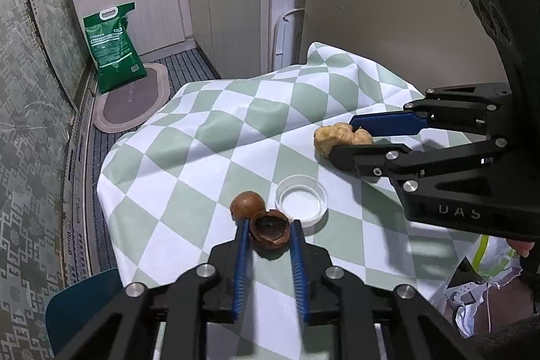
Q: Someone named the side of the ginger that the whole brown nut at (247,205) is on and got it wrong. Which side did they name, left or right?
A: right
Q: Taking the top-left corner as the origin, which would have the maximum y pixel coordinate, the ginger or the whole brown nut at (247,205)?
A: the whole brown nut
Q: If I drag the ginger straight away from the whole brown nut at (247,205), which way does it move in the image, right or left?
A: right
